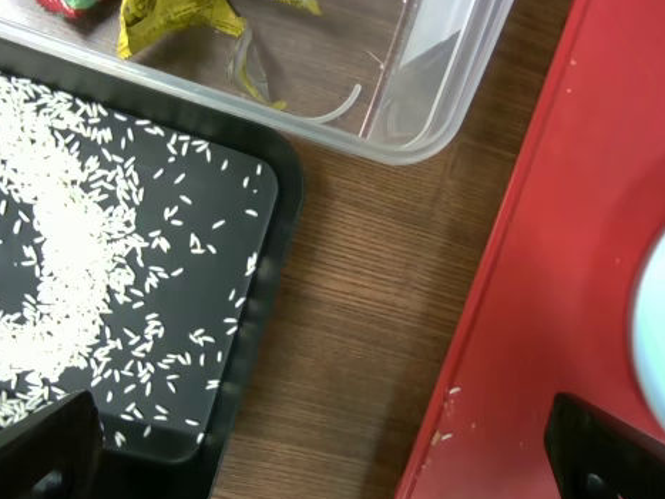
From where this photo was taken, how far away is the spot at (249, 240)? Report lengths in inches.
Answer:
~9.1 inches.
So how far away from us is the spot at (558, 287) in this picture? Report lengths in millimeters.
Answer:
~257 millimeters.
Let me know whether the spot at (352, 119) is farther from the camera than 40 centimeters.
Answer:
No.
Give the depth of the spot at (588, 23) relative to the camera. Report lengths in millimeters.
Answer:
~242 millimeters.
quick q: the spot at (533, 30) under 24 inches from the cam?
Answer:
Yes.
